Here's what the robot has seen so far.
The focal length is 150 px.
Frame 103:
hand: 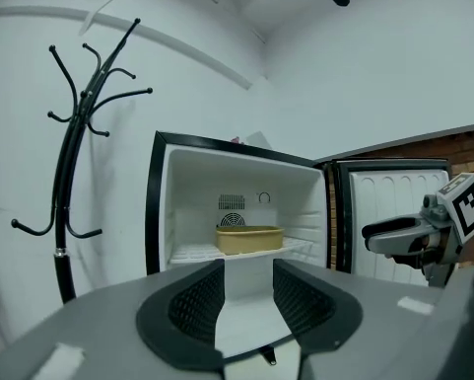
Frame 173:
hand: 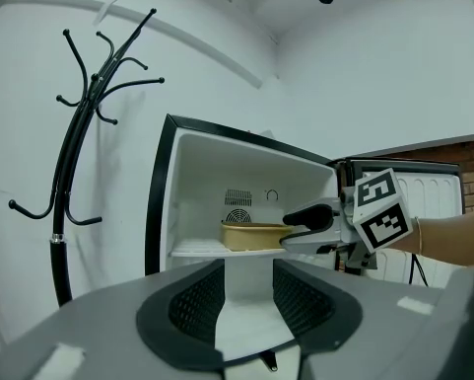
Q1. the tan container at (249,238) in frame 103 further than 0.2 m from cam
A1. yep

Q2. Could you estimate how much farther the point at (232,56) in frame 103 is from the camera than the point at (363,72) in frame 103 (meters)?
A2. roughly 0.396 m

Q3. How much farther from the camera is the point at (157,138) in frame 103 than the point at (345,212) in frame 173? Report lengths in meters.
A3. 0.043 m

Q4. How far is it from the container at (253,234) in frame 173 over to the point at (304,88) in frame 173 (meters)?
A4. roughly 1.147 m

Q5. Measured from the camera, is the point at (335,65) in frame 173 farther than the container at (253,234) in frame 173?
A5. yep

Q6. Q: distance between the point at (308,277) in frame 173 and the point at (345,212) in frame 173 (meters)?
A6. roughly 0.172 m

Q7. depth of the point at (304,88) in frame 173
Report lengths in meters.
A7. roughly 0.906 m

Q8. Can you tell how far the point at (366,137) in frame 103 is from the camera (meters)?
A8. roughly 0.576 m

